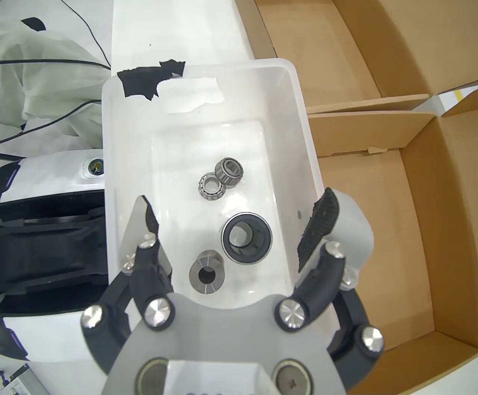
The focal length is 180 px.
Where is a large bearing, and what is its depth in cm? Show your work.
Location: (228, 170)
Edges: (219, 161), (239, 181)
Size in pixels = √((239 - 219)² + (181 - 161)²) = 28 px
Physical size ≈ 3.5 cm
Distance = focal length × physical size / size in pixels = 180 × 3.5 / 28 = 22.5 cm
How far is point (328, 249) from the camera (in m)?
0.077
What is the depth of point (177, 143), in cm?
25.8
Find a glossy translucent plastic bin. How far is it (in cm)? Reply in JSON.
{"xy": [243, 111], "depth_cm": 24.9}
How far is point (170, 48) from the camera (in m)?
0.287
